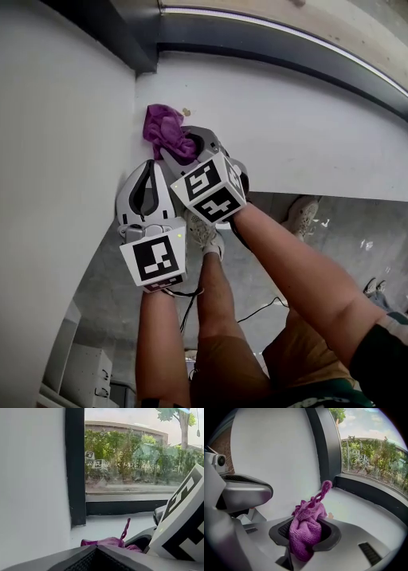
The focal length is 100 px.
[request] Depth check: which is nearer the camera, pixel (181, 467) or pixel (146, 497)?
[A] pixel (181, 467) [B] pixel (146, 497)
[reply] B
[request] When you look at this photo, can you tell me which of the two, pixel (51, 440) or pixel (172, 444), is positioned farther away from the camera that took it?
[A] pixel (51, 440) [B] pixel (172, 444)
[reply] B
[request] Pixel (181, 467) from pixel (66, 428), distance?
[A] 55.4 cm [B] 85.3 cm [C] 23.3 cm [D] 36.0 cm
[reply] A
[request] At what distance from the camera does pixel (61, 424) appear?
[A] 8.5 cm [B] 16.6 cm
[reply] B
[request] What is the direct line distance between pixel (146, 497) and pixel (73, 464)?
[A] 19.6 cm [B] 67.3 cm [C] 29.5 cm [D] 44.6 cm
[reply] C
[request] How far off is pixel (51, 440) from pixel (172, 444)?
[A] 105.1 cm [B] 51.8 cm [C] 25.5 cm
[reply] B
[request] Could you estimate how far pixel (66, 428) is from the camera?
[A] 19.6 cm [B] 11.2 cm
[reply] A
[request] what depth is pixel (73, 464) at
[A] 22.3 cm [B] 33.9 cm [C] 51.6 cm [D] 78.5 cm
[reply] A
